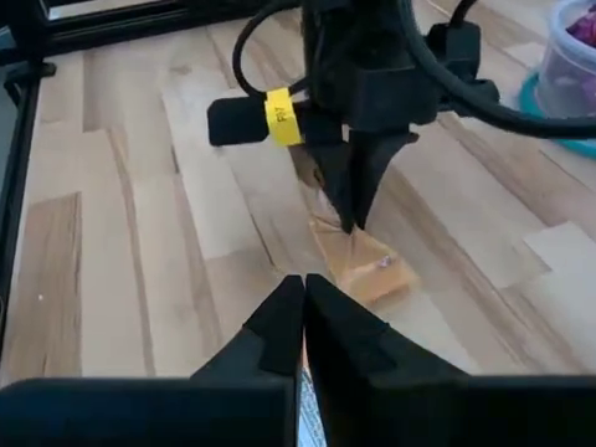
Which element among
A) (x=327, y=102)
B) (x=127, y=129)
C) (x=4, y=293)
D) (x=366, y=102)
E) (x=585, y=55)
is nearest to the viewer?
(x=366, y=102)

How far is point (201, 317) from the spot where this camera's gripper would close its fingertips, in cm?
17.1

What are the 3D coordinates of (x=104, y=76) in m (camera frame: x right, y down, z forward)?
(-0.239, -0.182, 0.482)

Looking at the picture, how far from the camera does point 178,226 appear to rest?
0.32 m

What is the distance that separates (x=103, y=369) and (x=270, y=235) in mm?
144

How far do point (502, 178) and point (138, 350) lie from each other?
1.016ft

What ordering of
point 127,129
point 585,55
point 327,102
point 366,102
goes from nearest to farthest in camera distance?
point 366,102, point 327,102, point 585,55, point 127,129

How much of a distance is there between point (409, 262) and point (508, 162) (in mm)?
147

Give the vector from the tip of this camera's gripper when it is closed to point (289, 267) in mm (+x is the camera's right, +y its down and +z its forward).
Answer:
(-9, 12, 178)

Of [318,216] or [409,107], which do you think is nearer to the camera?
[409,107]

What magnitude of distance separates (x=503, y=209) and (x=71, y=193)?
360 millimetres

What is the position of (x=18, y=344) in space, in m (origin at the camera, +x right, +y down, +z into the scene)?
(-0.182, 0.079, 0.248)

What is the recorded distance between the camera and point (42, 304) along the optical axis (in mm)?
268

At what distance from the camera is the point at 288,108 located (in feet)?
0.82

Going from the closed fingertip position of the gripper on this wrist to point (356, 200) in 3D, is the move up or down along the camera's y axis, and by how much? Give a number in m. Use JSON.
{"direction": "up", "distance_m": 0.035}

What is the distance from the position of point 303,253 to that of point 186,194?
0.12 meters

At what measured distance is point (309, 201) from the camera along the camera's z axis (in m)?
0.33

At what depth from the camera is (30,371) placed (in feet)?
0.78

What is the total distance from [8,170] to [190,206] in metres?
0.20

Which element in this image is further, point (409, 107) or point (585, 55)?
point (585, 55)

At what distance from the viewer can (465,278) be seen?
0.28 metres

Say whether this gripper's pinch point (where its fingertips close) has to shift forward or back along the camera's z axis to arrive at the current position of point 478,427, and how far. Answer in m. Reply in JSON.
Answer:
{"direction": "back", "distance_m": 0.072}

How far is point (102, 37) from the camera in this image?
536 millimetres

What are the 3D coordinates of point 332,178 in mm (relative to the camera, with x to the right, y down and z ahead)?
(22, -30, 272)

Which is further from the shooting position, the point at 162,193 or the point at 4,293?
the point at 162,193

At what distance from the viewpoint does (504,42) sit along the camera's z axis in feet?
1.66

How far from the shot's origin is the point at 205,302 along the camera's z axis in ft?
0.88
